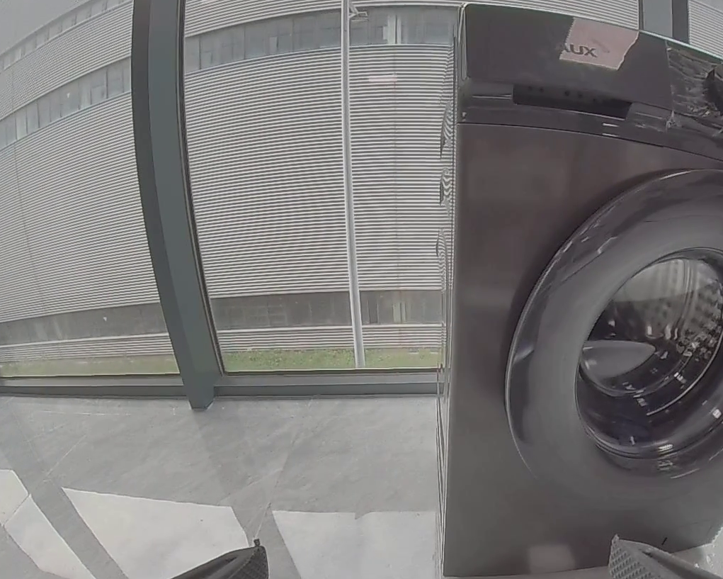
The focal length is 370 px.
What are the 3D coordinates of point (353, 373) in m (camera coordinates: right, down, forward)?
(-0.031, 0.288, 1.265)

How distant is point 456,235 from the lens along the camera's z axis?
36.3 centimetres

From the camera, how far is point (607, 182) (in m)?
0.32

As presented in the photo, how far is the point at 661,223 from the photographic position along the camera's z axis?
1.052 feet

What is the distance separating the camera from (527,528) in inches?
17.95

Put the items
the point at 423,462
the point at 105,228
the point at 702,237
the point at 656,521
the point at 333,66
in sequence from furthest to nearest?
the point at 105,228 > the point at 333,66 > the point at 423,462 > the point at 656,521 > the point at 702,237

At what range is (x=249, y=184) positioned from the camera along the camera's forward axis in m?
1.15

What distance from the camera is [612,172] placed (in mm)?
314

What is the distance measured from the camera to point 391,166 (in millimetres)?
1084

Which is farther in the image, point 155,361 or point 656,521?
point 155,361

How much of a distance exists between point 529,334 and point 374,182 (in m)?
0.84

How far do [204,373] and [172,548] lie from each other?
65.0 centimetres

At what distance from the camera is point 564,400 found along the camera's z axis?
0.39 metres

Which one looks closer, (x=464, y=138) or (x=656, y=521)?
(x=464, y=138)

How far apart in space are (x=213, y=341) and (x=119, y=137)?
76.7 centimetres

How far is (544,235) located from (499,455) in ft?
0.93

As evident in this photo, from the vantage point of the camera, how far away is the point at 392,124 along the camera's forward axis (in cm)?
105.1

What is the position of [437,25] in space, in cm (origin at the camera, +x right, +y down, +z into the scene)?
(18.3, -76.9, 95.1)

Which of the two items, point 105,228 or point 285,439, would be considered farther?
point 105,228

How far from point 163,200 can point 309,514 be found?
0.95m

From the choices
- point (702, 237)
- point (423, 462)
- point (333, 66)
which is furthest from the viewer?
point (333, 66)

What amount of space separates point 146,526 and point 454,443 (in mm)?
780

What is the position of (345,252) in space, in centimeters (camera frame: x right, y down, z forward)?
(-5.2, -11.6, 117.5)
